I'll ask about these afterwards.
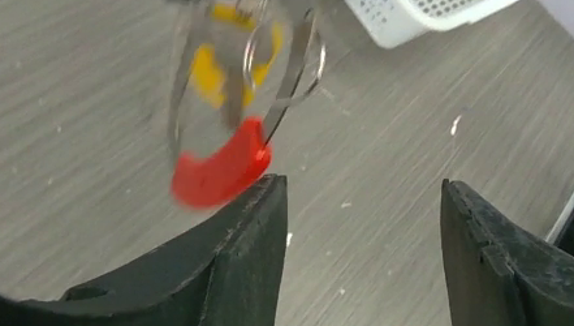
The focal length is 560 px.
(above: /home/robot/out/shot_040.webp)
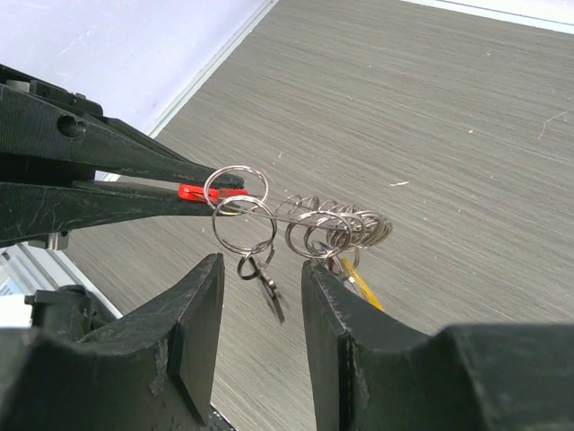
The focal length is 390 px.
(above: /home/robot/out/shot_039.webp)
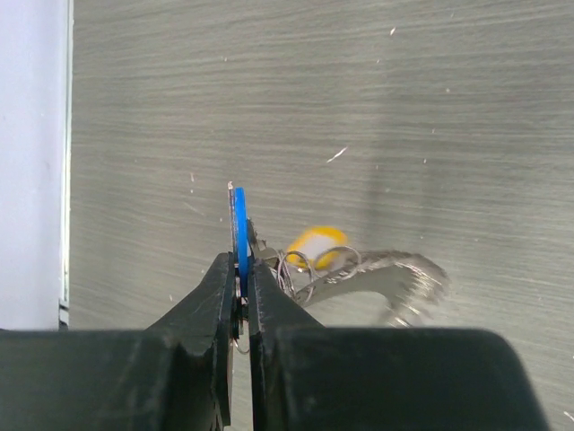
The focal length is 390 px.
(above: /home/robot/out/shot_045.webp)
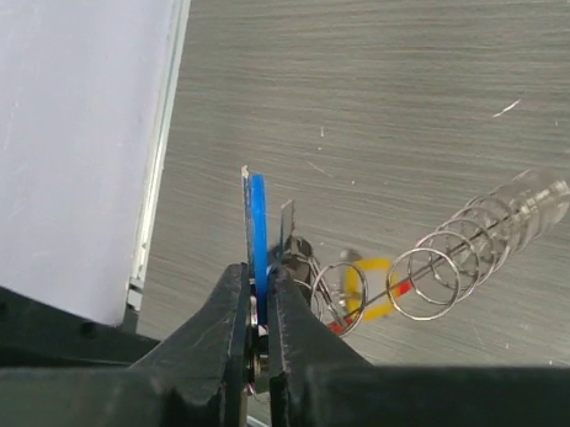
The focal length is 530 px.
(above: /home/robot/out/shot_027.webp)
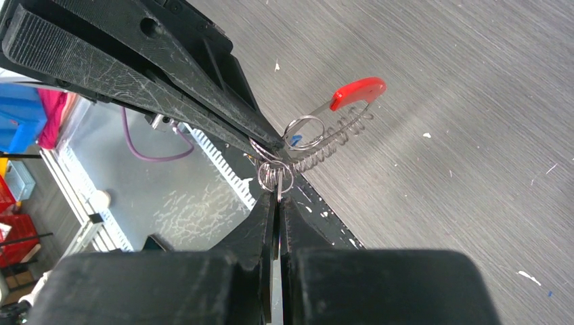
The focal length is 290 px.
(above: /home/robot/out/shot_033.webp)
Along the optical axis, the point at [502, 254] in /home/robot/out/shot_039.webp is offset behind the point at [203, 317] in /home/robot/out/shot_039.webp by 36 cm.
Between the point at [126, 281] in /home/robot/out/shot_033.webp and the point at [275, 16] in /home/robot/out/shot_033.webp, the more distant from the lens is the point at [275, 16] in /home/robot/out/shot_033.webp.
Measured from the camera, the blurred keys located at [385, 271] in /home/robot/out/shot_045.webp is 39 cm away.
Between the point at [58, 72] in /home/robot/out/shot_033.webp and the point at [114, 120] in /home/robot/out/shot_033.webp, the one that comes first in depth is the point at [58, 72] in /home/robot/out/shot_033.webp.
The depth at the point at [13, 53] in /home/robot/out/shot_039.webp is 55 cm.
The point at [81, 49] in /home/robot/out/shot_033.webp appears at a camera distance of 12 cm.
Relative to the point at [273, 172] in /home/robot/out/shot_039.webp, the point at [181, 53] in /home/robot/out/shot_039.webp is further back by 17 cm.
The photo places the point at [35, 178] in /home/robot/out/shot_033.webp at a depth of 236 cm.
